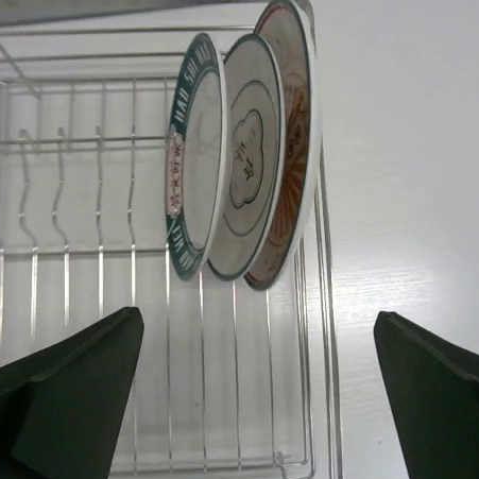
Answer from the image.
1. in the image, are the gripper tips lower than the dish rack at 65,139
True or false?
True.
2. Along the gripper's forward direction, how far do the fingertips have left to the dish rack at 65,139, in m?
0.269
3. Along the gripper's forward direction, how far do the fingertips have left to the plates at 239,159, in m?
0.195
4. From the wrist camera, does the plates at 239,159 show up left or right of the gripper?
left
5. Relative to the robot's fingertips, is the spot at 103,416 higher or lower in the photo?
Lower.
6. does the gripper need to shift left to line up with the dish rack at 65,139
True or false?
True.
